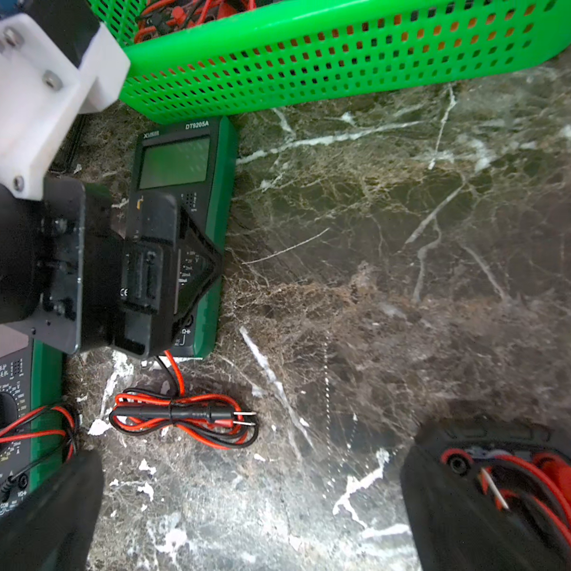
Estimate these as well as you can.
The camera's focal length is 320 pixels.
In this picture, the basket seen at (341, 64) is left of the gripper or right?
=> Right.
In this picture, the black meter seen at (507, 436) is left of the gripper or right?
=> Right.
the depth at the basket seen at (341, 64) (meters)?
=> 0.19 m.
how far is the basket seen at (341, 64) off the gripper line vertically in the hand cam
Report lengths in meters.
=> 0.11 m up.
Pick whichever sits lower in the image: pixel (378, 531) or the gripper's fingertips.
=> Pixel (378, 531).
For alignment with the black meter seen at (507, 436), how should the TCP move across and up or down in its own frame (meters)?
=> 0.11 m right, then 0.03 m down.
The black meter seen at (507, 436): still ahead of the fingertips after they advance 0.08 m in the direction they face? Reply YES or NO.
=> NO.
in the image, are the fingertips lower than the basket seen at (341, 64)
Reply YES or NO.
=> YES.
